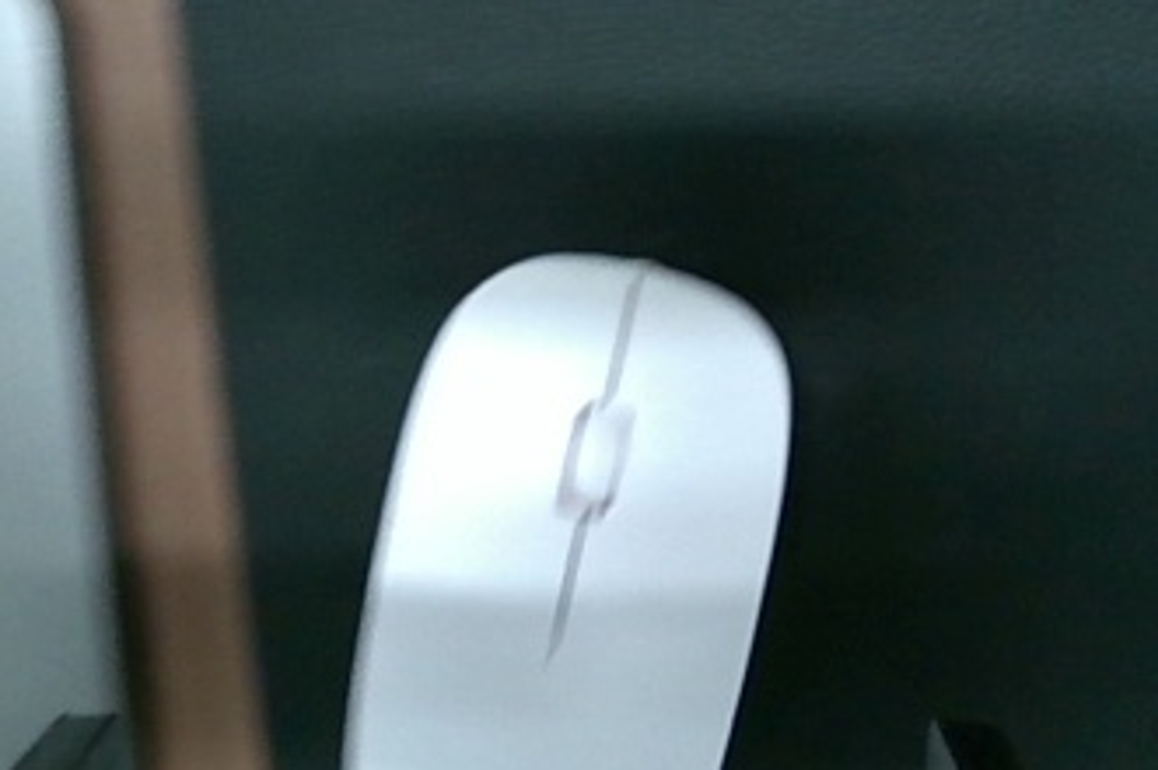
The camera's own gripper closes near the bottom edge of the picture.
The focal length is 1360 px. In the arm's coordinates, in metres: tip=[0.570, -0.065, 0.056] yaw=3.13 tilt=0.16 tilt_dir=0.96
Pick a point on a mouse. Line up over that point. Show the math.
Mouse: pixel (592, 449)
Where the gripper would land: (580, 557)
Offset right in the picture ≈ 0.002 m
Offset up in the picture ≈ 0.017 m
Picture right, in the arm's axes = (cos(yaw), sin(yaw)) = (cos(3.13), sin(3.13)) = (-1.000, 0.012)
Picture up, in the arm's axes = (-sin(yaw), cos(yaw)) = (-0.012, -1.000)
Move = offset right * picture right + offset up * picture up = 0.002 * (-1.000, 0.012) + 0.017 * (-0.012, -1.000) = (-0.002, -0.017) m
Target = tip + move = (0.570, -0.065) + (-0.002, -0.017) = (0.568, -0.082) m
Distance to move = sqrt((-0.002)^2 + (-0.017)^2) = 0.017 m
Lined up to begin with (within 0.02 m)? 0.017 < 0.02, so yes
